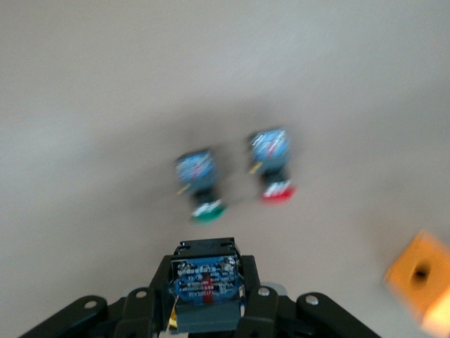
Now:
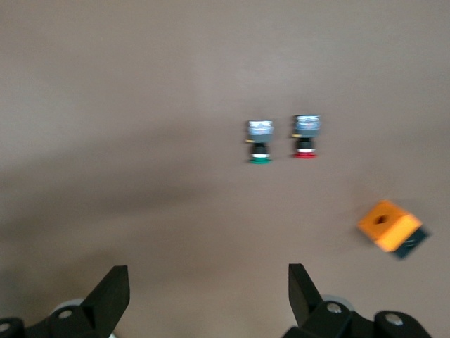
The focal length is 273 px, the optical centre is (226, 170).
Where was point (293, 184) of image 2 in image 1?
[272, 234]
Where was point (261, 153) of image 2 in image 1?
[208, 202]
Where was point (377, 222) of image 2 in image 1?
[416, 275]
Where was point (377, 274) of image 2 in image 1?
out of view
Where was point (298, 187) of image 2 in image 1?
[280, 237]
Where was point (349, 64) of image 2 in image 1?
[322, 31]
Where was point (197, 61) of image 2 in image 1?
[78, 82]
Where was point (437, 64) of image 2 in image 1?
out of view
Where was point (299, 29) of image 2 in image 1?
out of view
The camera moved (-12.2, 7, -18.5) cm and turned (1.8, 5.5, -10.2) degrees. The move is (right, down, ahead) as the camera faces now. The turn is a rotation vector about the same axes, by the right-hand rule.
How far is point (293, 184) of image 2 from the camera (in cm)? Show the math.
Same point in image 1: (272, 234)
Lens distortion: small
With the camera's turn undone = (272, 234) rotated by (-1.8, -5.5, 10.2) degrees = (233, 247)
Disparity in y = 247 - 184 = 63 px
Pixels from centre = 247 - 170 = 77 px
Depth = (focal length * move down - pixels from centre * move ahead) / disparity = (273 * 7 - 77 * (-18.5)) / 63 = (1911 - (-1424.5)) / 63 = 3335.5 / 63 = 52.9 cm
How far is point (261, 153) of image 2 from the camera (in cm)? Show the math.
Same point in image 1: (208, 202)
Lens distortion: small
With the camera's turn undone = (208, 202) rotated by (-1.8, -5.5, 10.2) degrees = (175, 205)
Disparity in x = 175 - 261 = -86 px
Pixels from centre = 175 - 226 = -51 px
Depth = (focal length * move right - pixels from centre * move ahead) / disparity = (273 * (-12.2) - (-51) * (-18.5)) / (-86) = (-3330.6 - 943.5) / (-86) = -4274.1 / (-86) = 49.7 cm
